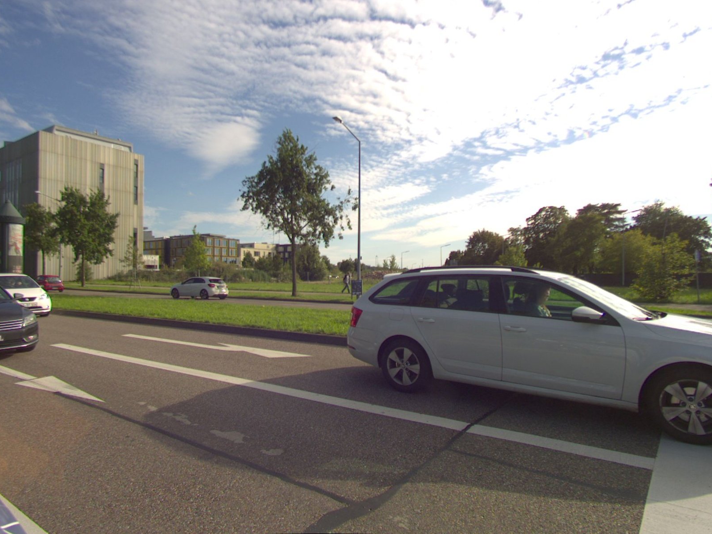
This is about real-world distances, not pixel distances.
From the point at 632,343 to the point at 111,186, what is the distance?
87.5 metres

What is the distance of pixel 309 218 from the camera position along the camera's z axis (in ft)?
94.8

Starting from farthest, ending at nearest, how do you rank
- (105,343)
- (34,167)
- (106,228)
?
(34,167)
(106,228)
(105,343)

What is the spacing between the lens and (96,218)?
4575 centimetres

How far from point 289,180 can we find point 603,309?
24.0 m

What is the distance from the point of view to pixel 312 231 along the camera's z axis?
1192 inches

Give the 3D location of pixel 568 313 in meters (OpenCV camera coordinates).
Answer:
(2.04, 0.44, 4.44)

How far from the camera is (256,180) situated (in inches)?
1216

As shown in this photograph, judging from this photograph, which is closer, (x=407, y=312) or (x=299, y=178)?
(x=407, y=312)

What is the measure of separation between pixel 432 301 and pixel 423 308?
654 mm

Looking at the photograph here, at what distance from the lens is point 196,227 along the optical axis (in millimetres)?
34612

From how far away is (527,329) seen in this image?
4551 millimetres

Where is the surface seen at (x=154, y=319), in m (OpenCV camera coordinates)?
(-5.72, 1.46, 12.25)

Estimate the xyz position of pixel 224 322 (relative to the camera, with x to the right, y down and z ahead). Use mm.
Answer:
(-3269, 1344, 10777)

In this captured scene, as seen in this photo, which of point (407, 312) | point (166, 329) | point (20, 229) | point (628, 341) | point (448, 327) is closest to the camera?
point (628, 341)

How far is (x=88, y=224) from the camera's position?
148ft

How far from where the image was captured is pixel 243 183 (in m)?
27.4

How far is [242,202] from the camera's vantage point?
30511 millimetres

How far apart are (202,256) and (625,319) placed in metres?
33.9

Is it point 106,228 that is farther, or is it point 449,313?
point 106,228

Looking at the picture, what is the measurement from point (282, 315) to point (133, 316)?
455 cm

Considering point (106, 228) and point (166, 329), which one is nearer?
point (166, 329)

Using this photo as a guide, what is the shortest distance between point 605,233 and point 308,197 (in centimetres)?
6649
